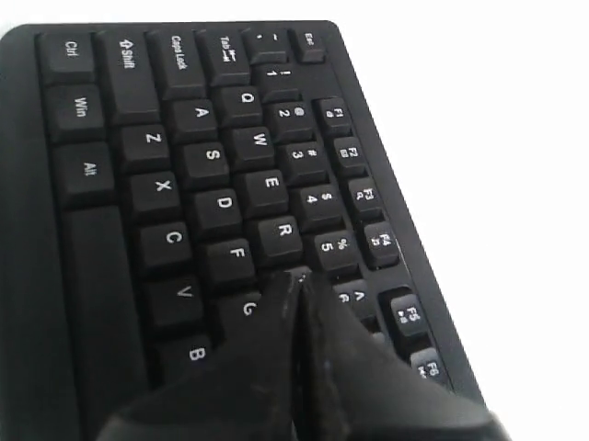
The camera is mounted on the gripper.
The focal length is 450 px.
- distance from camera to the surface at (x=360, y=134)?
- 18.7 centimetres.
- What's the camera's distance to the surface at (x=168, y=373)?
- 13.3 centimetres.
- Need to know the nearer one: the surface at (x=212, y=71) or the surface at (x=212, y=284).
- The surface at (x=212, y=284).
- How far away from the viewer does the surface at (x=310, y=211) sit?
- 16.5 centimetres.
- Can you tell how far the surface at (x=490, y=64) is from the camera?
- 26.7 centimetres.
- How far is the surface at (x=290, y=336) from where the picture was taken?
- 8.3 centimetres.
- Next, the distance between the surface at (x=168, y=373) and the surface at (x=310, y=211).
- 7.1 centimetres.
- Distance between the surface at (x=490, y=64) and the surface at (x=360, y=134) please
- 12.9 centimetres.
